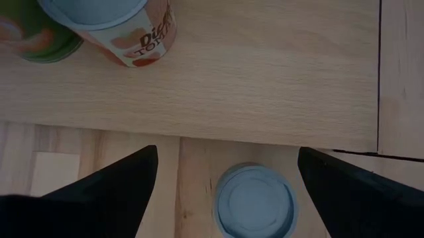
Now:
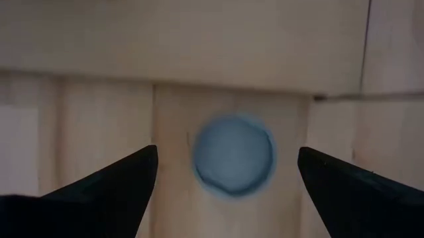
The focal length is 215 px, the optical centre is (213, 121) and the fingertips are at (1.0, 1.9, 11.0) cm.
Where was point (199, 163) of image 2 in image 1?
[221, 212]
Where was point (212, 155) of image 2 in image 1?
[235, 204]
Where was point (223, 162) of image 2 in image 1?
[245, 212]
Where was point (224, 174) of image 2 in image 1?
[247, 224]
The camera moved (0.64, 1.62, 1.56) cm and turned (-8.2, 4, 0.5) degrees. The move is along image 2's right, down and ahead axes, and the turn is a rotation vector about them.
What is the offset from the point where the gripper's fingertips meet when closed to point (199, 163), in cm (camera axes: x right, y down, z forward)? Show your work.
In image 1: (221, 212)
Lens distortion: small
Without the rotation = (221, 212) rotated by (8.2, -4, -0.5) degrees = (207, 178)
Parallax in y = 178 - 163 = 15 px
Pixels from centre = 178 - 121 = 57 px
Depth = (focal length × move down - pixels from centre × move ahead) / parallax = (215 × 1.62 - 57 × 1.56) / 15 = (348.3 - 88.92) / 15 = 259.38 / 15 = 17.3 cm
Right of the camera = (x - centre x) × depth / focal length = (199 - 213) × 17.3 / 215 = -1.1 cm
Down from the camera = (y - centre y) × depth / focal length = (163 - 121) × 17.3 / 215 = 3.4 cm
Offset = (right, down, depth) - fingertips = (-1.1, 3.4, 17.3) - (1.0, 1.9, 11.0) = (-2.1, 1.5, 6.3) cm
Between the fingers? no
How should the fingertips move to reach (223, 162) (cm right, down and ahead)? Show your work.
In image 1: (245, 212)
Lens distortion: small
Without the rotation = (245, 212) rotated by (8.2, -4, -0.5) degrees = (229, 177)
Parallax in y = 177 - 162 = 15 px
Pixels from centre = 177 - 121 = 56 px
Depth = (focal length × move down - pixels from centre × move ahead) / parallax = (215 × 1.62 - 56 × 1.56) / 15 = (348.3 - 87.36) / 15 = 260.94 / 15 = 17.4 cm
Right of the camera = (x - centre x) × depth / focal length = (223 - 213) × 17.4 / 215 = 0.8 cm
Down from the camera = (y - centre y) × depth / focal length = (162 - 121) × 17.4 / 215 = 3.3 cm
Offset = (right, down, depth) - fingertips = (0.8, 3.3, 17.4) - (1.0, 1.9, 11.0) = (-0.2, 1.4, 6.4) cm
Between the fingers? no
